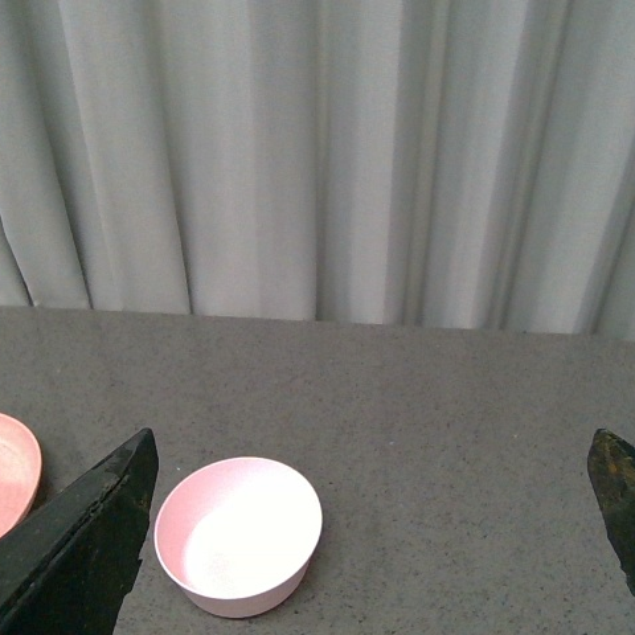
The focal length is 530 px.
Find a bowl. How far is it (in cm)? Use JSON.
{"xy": [237, 528], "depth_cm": 43.6}
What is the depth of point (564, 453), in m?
0.510
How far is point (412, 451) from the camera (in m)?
0.511
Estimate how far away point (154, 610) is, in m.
0.378
